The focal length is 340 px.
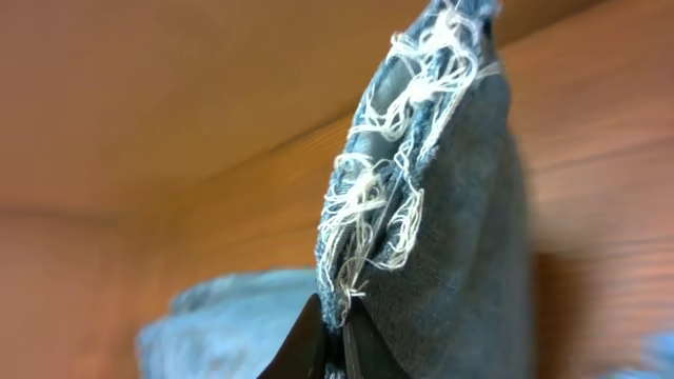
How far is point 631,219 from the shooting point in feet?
0.970

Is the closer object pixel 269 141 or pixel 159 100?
pixel 159 100

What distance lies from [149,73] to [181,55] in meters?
0.065

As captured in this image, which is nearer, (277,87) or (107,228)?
(277,87)

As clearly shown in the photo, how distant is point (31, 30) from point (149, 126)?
0.658ft

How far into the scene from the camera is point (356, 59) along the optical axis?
44.6 cm

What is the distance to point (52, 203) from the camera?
87.4cm

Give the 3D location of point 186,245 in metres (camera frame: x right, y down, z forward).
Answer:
(-0.317, 0.125, 0.734)

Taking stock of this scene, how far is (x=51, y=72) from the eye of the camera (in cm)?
45.0

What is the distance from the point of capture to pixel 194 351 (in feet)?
1.977

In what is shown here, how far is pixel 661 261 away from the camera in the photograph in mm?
276

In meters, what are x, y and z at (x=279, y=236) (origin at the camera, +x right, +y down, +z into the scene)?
(-0.090, 0.080, 0.565)

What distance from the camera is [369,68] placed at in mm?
463

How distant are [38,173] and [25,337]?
46.4 cm

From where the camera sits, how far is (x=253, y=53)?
0.429m

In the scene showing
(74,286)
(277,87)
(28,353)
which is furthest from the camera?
(74,286)

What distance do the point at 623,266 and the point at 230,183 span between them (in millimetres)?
624
